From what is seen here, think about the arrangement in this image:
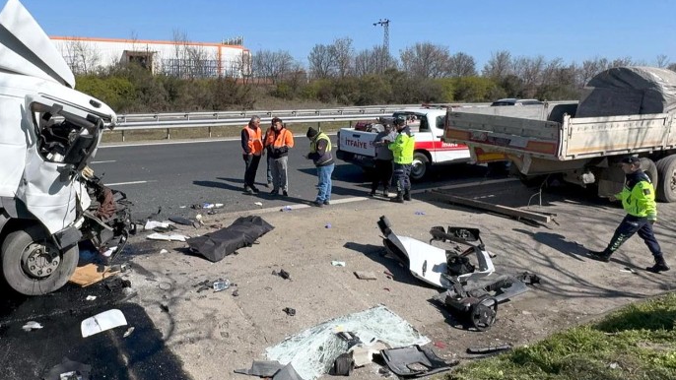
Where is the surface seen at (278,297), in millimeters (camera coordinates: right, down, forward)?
(-662, 1126, 6074)

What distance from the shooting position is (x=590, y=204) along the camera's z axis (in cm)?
1141

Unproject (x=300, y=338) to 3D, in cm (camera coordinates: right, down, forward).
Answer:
(-38, 131, 522)

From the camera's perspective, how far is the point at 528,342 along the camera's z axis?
18.9 feet

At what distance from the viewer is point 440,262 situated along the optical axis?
22.8ft

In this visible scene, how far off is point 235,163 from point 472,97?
34190mm

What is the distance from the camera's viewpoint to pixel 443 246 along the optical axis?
317 inches

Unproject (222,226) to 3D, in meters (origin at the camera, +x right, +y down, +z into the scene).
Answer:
(-1.78, 0.56, 8.49)

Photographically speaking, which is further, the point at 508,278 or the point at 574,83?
the point at 574,83

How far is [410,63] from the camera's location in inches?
2025

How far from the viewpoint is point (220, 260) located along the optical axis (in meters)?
6.99

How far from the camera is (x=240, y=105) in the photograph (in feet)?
99.7

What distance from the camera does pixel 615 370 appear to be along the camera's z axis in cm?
475

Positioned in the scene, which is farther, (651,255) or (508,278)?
(651,255)

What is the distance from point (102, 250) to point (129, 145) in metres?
12.9

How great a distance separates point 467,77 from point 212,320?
43.9 metres

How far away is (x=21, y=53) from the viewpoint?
16.7 feet

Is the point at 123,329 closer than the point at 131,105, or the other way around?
the point at 123,329

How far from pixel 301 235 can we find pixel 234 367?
3490 millimetres

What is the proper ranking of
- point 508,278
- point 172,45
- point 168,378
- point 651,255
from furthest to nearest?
point 172,45 → point 651,255 → point 508,278 → point 168,378

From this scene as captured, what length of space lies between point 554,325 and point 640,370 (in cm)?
145

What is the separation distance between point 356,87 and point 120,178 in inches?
1157

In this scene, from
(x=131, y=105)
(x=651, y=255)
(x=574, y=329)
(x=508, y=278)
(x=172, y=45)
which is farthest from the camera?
(x=172, y=45)
